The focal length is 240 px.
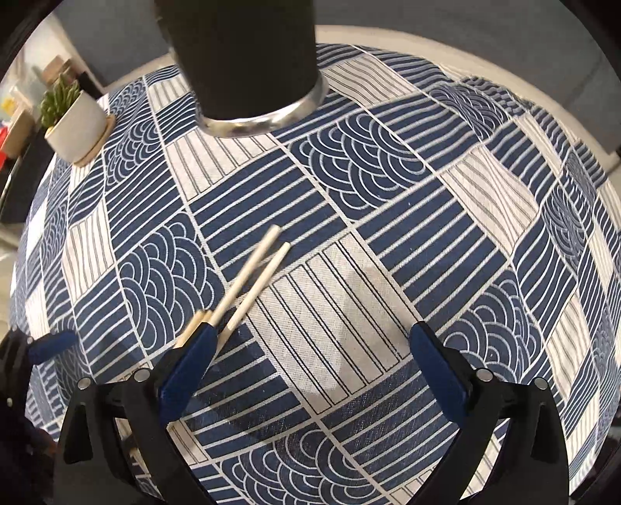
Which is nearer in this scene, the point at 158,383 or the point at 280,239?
the point at 158,383

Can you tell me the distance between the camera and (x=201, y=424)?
0.102 m

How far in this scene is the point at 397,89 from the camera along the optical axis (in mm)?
162

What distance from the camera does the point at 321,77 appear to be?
16.0cm

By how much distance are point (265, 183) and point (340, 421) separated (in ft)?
0.464

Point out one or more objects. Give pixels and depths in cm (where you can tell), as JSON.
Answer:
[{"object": "dark matt cup", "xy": [244, 58], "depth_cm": 9.9}, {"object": "woven cloth tablecloth", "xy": [388, 217], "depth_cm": 12.9}, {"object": "plant pot", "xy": [76, 124]}]

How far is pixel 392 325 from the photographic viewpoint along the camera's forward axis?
11.3cm

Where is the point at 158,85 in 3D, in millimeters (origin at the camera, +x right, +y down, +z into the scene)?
(-189, -216, 193)

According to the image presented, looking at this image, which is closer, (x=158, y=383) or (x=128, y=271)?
(x=158, y=383)

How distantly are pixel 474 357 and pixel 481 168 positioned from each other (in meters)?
0.131

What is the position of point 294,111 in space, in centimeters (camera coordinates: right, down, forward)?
(-1.1, -10.7, 15.0)

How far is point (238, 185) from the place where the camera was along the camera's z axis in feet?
0.461

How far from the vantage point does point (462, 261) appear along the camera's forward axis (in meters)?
0.119

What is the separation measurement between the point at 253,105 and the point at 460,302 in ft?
0.590

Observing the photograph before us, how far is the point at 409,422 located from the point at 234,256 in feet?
0.436

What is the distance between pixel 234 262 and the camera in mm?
127

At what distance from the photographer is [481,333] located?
10.7 centimetres

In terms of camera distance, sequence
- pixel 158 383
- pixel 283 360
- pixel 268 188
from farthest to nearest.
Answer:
1. pixel 268 188
2. pixel 283 360
3. pixel 158 383
